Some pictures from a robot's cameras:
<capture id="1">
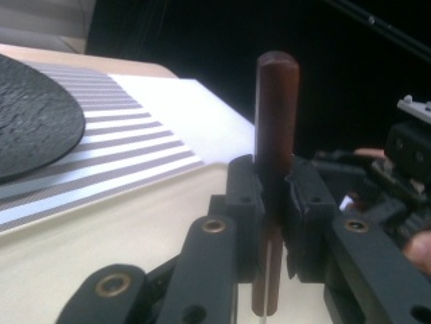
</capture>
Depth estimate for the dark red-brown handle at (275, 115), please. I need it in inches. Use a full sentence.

The image puts the dark red-brown handle at (275, 115) at a depth of 3.3 in.

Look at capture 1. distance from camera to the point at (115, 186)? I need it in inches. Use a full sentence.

The point at (115, 186) is at a depth of 11.4 in.

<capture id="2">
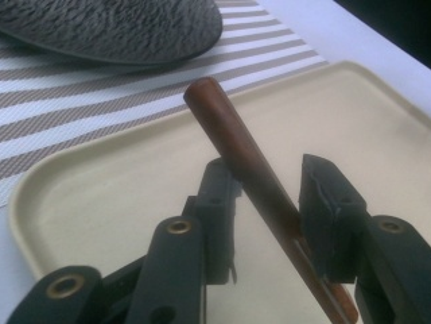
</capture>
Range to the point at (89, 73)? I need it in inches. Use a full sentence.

The estimated depth of the point at (89, 73) from the camera is 8.4 in.

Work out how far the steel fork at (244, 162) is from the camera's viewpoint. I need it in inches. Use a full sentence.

The estimated depth of the steel fork at (244, 162) from the camera is 3.4 in.

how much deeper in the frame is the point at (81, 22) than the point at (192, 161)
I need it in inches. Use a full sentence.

The distance from the camera to the point at (81, 22) minus the distance to the point at (192, 161) comes out to 1.9 in.

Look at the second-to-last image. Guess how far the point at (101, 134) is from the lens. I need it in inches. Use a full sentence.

The camera sees the point at (101, 134) at a depth of 13.6 in.

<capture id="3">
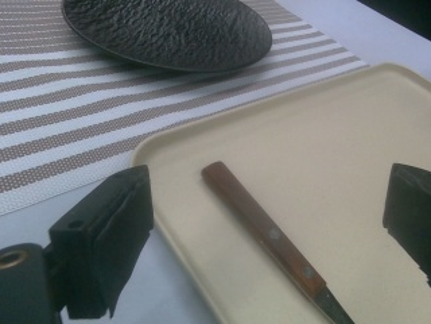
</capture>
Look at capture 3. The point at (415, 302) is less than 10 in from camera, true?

yep

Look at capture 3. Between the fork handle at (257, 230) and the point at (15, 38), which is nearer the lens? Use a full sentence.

Looking at the point at (15, 38) and the fork handle at (257, 230), the camera sits closer to the fork handle at (257, 230).

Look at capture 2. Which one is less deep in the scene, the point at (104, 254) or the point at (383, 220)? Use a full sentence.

The nearer to the camera, of the point at (104, 254) and the point at (383, 220), is the point at (383, 220).

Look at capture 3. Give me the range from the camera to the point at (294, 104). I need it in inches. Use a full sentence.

Measured from the camera, the point at (294, 104) is 10.8 in away.

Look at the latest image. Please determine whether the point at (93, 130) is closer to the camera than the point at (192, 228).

nope

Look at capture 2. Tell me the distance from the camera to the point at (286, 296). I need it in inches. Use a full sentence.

The depth at the point at (286, 296) is 5.9 in.

